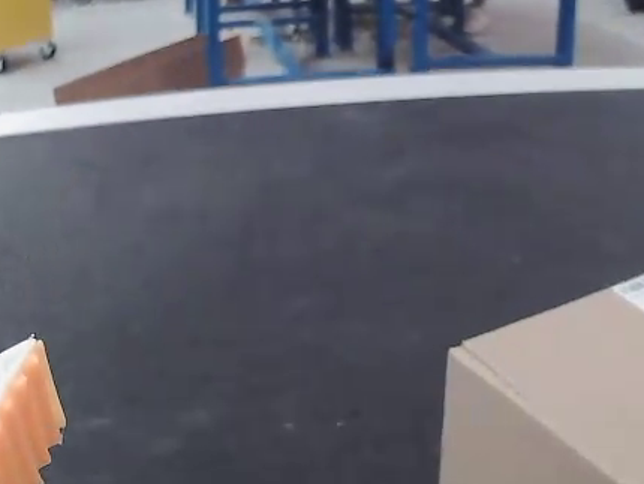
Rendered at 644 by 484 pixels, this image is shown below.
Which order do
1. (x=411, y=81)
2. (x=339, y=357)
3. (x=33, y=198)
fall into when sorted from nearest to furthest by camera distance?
(x=339, y=357) → (x=33, y=198) → (x=411, y=81)

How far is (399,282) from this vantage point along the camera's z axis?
585 millimetres

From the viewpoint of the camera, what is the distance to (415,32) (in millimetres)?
2984

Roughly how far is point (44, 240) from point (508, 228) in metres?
0.385

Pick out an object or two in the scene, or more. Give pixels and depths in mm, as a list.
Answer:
- box [601, 403]: 304 mm

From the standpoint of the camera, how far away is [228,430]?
0.435m

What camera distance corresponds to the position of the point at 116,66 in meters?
2.847

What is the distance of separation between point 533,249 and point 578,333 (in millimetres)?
281

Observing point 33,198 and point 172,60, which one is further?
point 172,60

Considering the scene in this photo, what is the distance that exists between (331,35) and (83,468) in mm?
4033

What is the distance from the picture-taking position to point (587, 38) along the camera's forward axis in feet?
15.399

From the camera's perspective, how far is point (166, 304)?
560mm

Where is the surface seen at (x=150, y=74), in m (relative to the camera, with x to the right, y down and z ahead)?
(-0.647, -0.623, 2.983)

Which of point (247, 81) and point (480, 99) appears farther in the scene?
point (247, 81)

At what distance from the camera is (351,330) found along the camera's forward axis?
526 millimetres

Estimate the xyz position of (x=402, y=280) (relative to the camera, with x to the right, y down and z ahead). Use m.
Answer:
(0.057, 0.028, 0.585)

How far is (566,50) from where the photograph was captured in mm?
3303

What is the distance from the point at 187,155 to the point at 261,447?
18.35 inches
